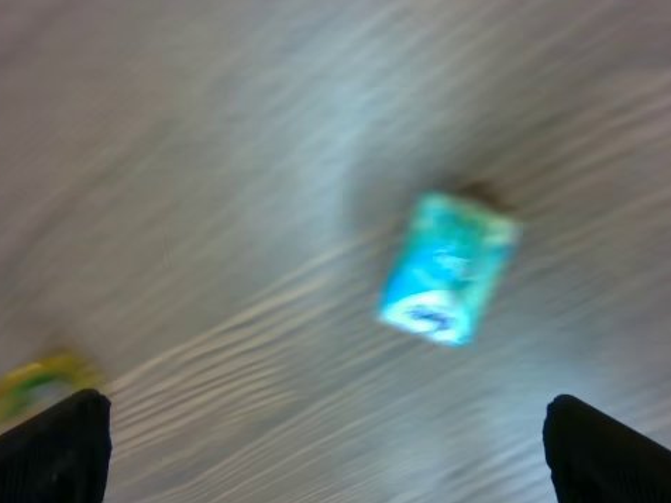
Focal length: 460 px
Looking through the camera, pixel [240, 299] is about 28.7 cm away.
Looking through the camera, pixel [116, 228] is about 28.9 cm away.
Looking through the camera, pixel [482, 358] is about 27.1 cm away.
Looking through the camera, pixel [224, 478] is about 32.4 cm away.
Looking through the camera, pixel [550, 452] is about 9.4 cm away.
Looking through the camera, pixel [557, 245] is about 24.8 cm away.
